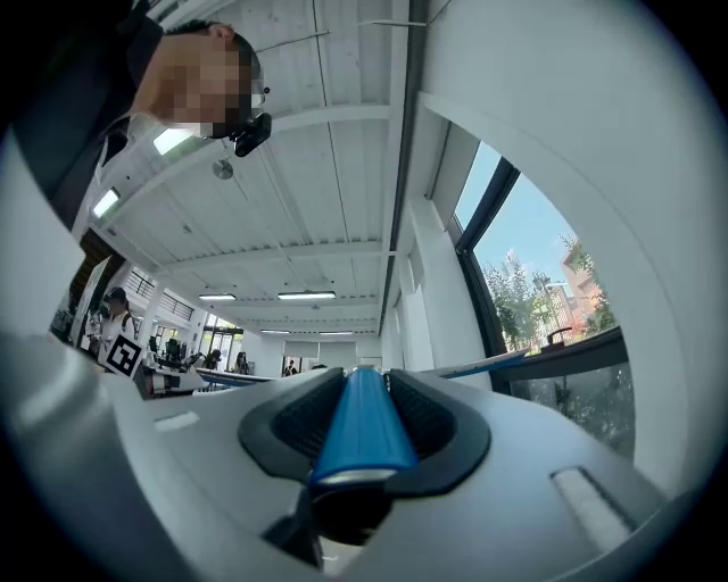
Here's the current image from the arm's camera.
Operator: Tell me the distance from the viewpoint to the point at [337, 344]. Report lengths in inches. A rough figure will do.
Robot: 199 in
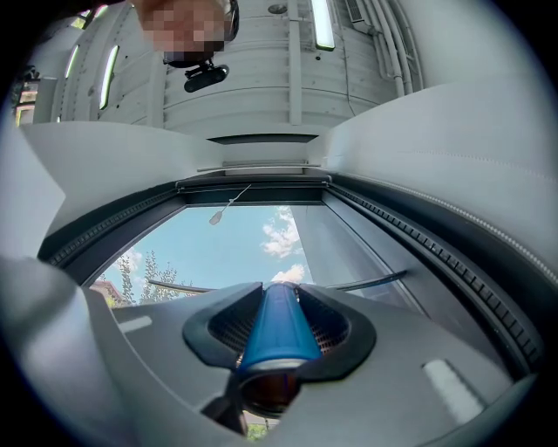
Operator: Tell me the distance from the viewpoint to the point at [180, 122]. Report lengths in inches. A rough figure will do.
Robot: 46 in
